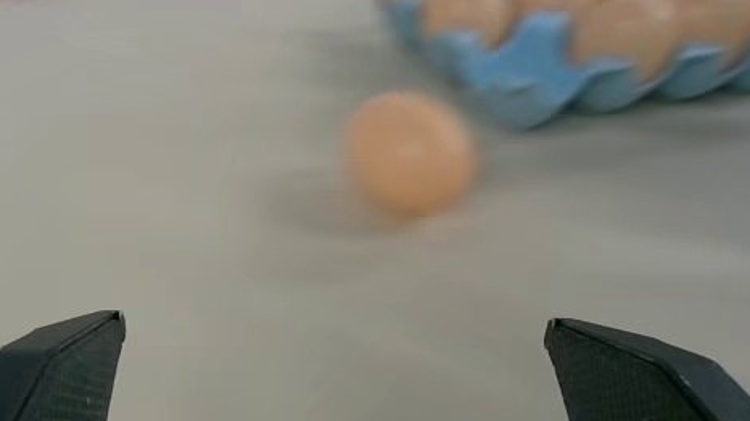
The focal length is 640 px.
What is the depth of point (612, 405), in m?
0.083
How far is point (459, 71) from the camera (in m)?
0.289
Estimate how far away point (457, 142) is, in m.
0.215
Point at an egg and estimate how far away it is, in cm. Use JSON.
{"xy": [407, 153], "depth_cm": 21.3}
